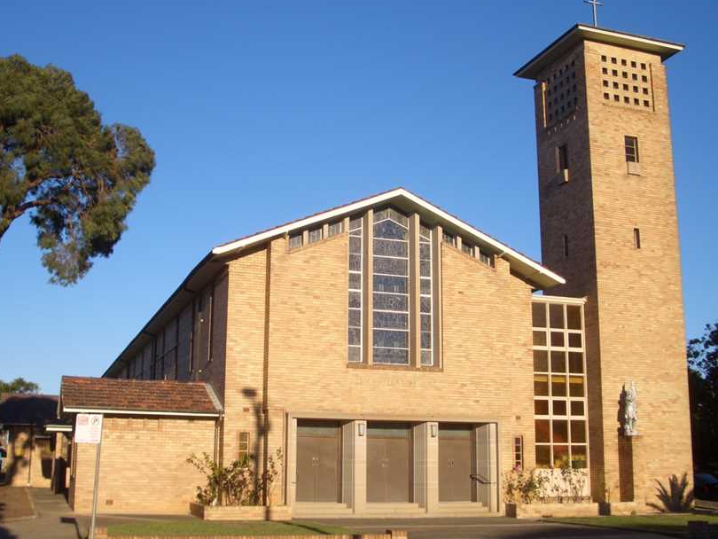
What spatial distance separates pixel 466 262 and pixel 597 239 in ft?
16.7

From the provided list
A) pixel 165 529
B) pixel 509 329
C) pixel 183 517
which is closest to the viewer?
pixel 165 529

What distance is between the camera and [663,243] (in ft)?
107

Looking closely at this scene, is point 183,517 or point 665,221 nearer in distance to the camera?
point 183,517

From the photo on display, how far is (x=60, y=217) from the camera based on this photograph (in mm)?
31706

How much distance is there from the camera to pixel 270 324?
2705 centimetres

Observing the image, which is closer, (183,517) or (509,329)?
(183,517)

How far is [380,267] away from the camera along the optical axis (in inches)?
1142

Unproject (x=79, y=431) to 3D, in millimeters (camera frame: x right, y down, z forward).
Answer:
(-4850, 2805, 15502)

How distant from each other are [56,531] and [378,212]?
1433cm

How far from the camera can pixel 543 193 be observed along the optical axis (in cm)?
3505

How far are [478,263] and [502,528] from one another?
9.64 m

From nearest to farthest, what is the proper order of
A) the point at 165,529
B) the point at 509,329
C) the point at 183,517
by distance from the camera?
the point at 165,529, the point at 183,517, the point at 509,329

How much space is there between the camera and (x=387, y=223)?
2950 cm

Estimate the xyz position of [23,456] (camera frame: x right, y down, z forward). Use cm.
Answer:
(-1797, 1000, 4790)

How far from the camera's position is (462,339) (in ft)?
95.9

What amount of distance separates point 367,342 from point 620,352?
9.27m

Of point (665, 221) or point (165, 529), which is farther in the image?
point (665, 221)

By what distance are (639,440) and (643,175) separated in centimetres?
965

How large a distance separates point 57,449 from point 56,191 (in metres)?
18.2

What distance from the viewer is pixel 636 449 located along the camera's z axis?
30103mm

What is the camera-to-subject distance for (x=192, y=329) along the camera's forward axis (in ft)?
108

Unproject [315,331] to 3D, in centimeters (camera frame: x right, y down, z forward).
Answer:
(-136, 191, 2762)
